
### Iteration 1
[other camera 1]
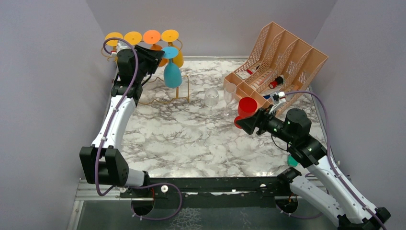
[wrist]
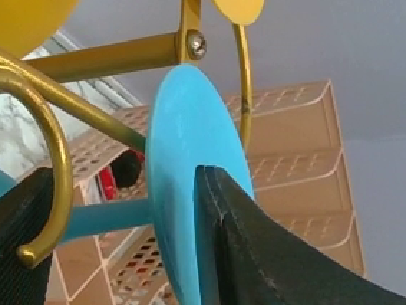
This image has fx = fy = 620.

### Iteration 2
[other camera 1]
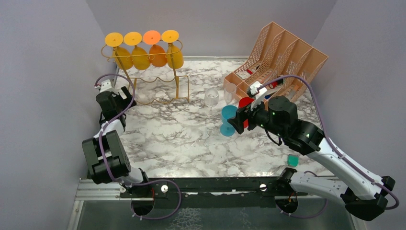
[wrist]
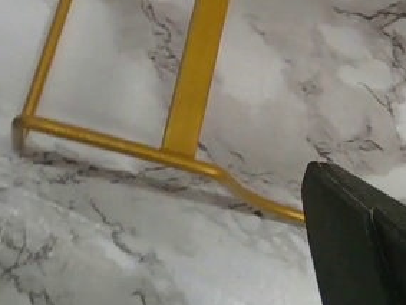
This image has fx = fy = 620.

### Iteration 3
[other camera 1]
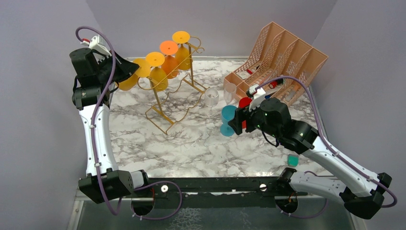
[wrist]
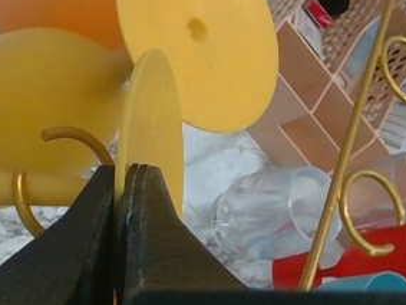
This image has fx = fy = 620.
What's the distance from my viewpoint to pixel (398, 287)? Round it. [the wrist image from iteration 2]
10cm

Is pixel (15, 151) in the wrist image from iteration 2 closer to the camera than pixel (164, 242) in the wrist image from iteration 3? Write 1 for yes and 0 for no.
0

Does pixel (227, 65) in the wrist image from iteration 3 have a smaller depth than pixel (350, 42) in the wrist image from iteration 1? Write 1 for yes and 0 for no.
1

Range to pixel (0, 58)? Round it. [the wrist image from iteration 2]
24cm

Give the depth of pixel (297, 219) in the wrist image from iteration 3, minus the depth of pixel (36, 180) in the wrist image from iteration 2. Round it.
25cm

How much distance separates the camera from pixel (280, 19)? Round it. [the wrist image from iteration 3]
65cm

